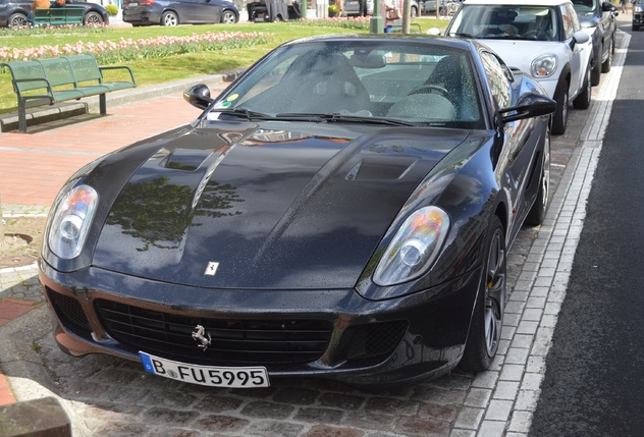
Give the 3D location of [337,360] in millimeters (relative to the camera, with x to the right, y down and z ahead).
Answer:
(65, 581, 3783)

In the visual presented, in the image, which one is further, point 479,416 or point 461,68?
point 461,68

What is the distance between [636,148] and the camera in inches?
419

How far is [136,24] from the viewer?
110ft

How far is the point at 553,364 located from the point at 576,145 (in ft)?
22.2

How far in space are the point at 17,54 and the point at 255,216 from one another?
44.6ft

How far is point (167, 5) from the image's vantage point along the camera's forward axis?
3203cm

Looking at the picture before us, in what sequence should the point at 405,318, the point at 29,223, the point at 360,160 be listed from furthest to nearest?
the point at 29,223 > the point at 360,160 > the point at 405,318

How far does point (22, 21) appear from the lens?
32.2 meters

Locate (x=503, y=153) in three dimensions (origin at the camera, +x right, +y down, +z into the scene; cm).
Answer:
(100, -36, 506)

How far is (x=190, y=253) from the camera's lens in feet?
12.8

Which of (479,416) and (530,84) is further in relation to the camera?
(530,84)

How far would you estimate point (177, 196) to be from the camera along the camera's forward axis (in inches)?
168

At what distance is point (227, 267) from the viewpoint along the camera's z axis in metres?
3.83

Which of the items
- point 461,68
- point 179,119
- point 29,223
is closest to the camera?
point 461,68

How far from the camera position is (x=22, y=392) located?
13.6ft

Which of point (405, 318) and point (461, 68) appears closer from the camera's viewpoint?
point (405, 318)

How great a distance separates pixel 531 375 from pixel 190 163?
6.45 ft

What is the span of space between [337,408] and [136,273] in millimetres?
1063

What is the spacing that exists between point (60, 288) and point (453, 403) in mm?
1808

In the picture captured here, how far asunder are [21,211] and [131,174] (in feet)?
10.6

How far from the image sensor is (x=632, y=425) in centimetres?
392

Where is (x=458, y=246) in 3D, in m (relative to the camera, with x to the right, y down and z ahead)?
(0.58, 0.12, 3.93)
